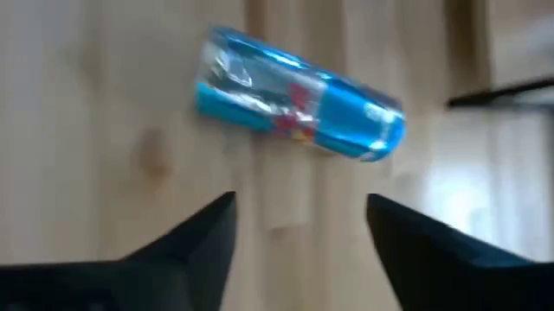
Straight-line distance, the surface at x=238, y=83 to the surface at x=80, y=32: 10.3 cm.
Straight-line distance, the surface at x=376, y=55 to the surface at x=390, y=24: 3.6 cm.
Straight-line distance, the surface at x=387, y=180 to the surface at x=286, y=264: 11.2 cm.
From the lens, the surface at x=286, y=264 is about 20.4 cm away.
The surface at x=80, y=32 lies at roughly 16.5 cm from the camera.
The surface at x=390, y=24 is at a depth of 25.6 cm.
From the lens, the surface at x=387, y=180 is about 24.4 cm away.
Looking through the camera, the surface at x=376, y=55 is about 24.8 cm away.
